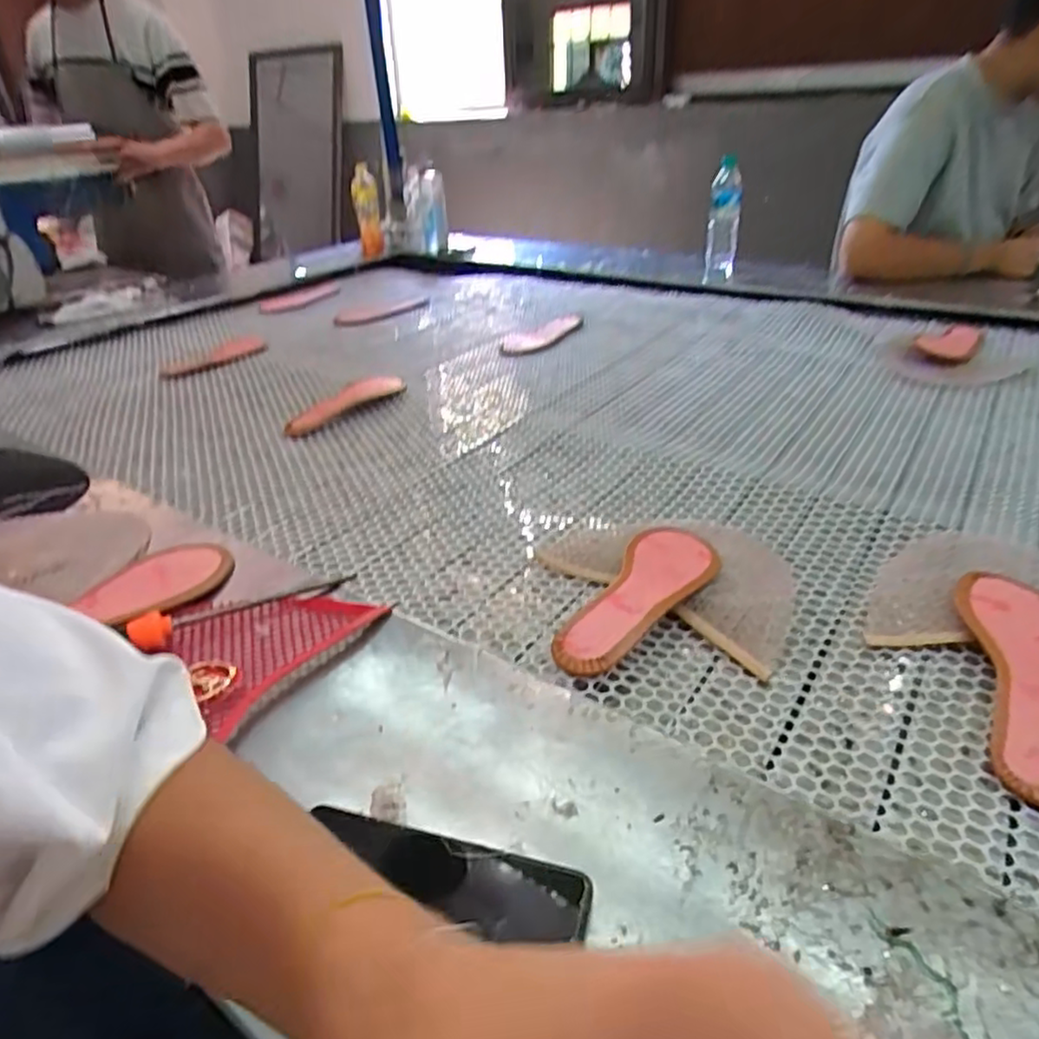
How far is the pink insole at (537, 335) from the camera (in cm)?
130.7
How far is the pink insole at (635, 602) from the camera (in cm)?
57.0
